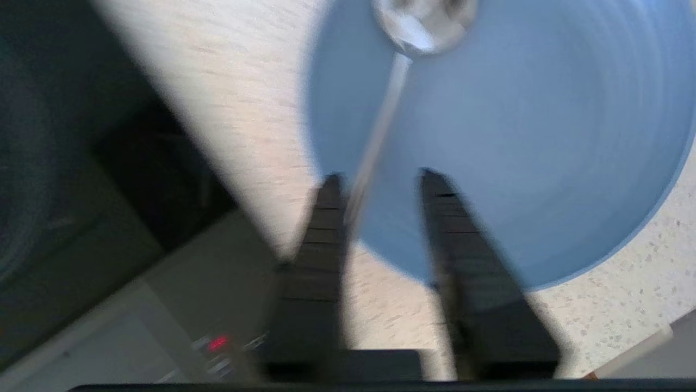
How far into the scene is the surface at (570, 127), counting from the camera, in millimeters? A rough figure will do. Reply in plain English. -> 213 mm.
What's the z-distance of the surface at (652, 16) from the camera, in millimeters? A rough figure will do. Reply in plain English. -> It's roughly 195 mm from the lens.
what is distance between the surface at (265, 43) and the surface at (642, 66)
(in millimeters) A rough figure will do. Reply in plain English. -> It's about 225 mm.
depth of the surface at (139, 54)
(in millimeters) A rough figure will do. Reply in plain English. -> Looks like 205 mm.
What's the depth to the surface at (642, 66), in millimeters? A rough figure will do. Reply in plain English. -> 206 mm or so.
